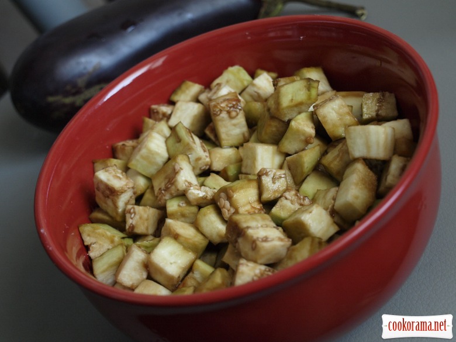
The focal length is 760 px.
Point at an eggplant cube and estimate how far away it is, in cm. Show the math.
Position in the image: (257, 238)
Opposite edges: (228, 222), (286, 253)
Span in the image = sqrt((286 - 228)^2 + (253 - 222)^2) = 66 px
Real span ≈ 3.2 cm
Depth = focal length * real span / span in the image = 760 * 3.2 / 66 = 36.8 cm
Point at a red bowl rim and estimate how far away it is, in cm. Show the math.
Position in the image: (289, 272)
Opposite edges: (55, 263), (435, 102)
Span in the image = sqrt((435 - 55)^2 + (263 - 102)^2) = 413 px
Real span ≈ 19.1 cm
Depth = focal length * real span / span in the image = 760 * 19.1 / 413 = 35.1 cm
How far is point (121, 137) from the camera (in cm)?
50.9
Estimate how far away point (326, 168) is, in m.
0.423
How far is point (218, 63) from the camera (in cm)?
52.8
